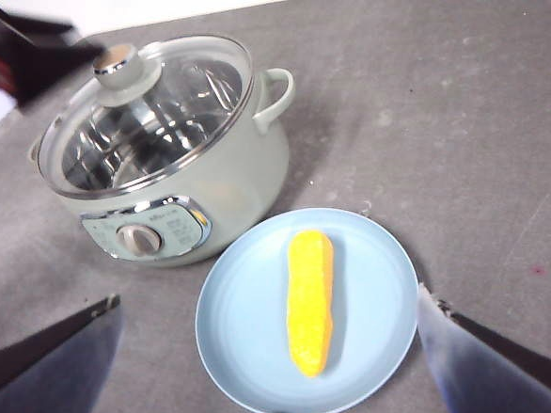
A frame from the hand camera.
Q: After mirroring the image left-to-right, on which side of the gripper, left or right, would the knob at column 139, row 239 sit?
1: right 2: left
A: 1
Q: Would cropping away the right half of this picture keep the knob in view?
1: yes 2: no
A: 1
